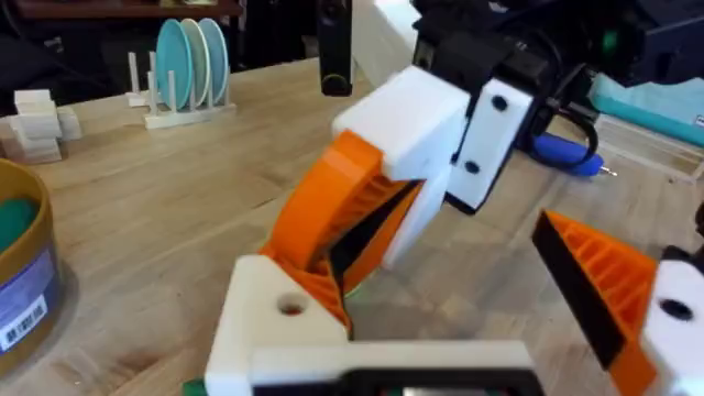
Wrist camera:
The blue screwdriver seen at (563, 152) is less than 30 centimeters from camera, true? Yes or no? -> no
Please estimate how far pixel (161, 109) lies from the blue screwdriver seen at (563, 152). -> about 60 centimeters
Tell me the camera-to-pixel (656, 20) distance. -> about 20 centimeters
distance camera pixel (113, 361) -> about 28 centimeters
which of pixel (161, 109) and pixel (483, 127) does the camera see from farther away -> pixel (161, 109)
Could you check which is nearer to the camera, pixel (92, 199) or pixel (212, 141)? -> pixel (92, 199)
